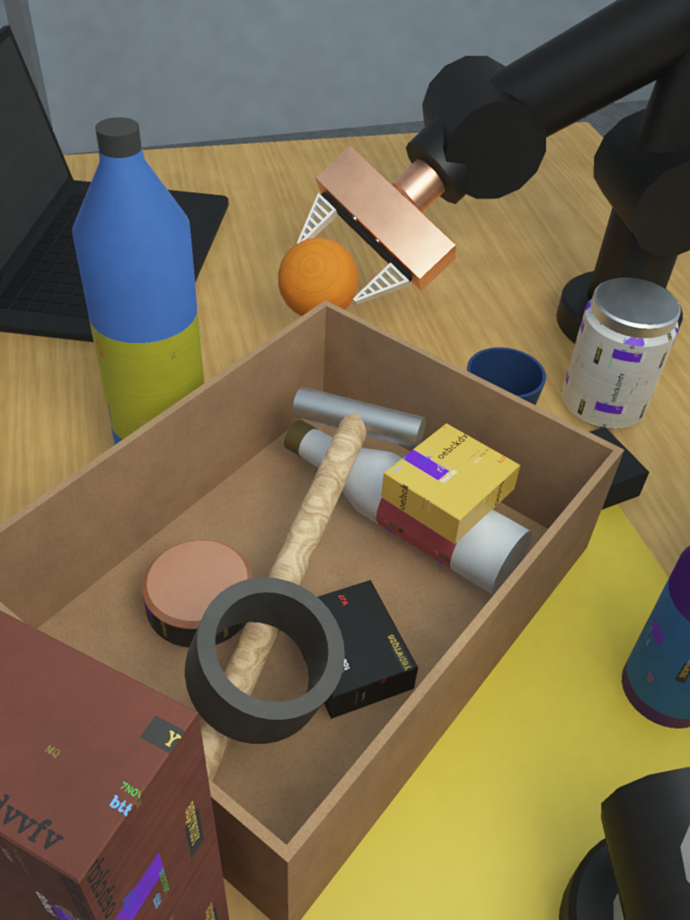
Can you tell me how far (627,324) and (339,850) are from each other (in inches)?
20.08

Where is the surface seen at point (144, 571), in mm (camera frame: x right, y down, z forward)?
(-166, 92, 721)

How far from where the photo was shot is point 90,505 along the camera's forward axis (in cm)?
65.9

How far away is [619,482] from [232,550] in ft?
1.139

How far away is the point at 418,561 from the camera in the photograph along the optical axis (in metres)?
0.742

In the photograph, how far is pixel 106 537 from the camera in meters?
0.695

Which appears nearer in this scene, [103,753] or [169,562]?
[103,753]

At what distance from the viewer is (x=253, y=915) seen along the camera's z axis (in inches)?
21.41

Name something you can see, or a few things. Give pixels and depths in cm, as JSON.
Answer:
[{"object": "box", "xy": [367, 650], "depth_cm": 64.2}, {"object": "hammer", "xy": [311, 523], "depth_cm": 67.3}]

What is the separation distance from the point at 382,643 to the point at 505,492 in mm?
163

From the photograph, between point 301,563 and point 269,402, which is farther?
point 269,402

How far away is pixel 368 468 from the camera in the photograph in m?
0.737

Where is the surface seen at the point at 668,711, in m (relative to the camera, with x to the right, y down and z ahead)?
(0.234, 0.182, 0.632)

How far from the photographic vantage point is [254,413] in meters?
0.786

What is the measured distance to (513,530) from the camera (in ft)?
2.272

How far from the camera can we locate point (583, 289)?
3.237 feet

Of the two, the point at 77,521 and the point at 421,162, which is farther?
the point at 421,162

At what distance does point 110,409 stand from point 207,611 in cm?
26.9
